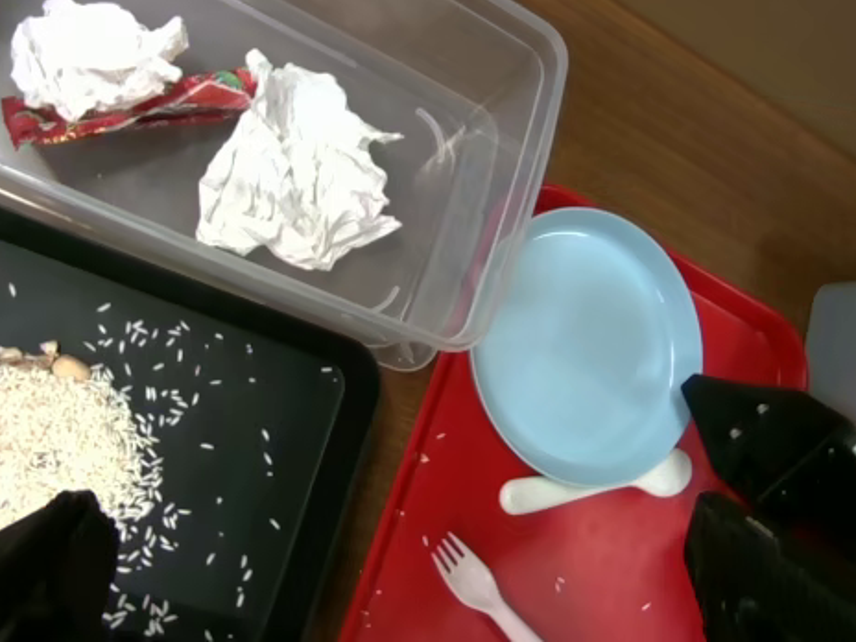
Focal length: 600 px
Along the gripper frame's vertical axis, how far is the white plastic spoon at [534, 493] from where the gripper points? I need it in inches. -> down 7.8 in
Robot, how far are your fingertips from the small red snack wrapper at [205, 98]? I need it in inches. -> 11.5 in
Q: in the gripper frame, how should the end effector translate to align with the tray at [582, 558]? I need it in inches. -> right 4.7 in, then down 9.7 in
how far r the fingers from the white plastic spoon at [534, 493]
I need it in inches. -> 12.1 in
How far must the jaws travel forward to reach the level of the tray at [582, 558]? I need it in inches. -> 8.3 in
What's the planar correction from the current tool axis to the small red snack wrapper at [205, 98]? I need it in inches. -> left 4.2 in, then up 1.3 in
